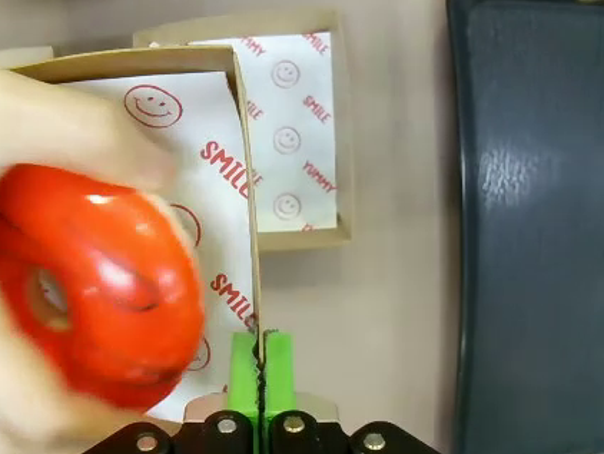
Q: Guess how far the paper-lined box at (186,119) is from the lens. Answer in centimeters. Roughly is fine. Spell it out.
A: Fourteen centimetres
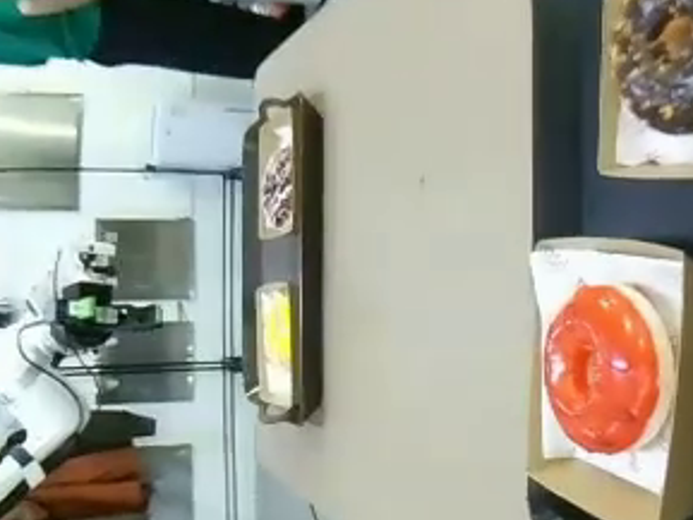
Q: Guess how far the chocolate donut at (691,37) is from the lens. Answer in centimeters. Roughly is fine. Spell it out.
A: Thirty-eight centimetres
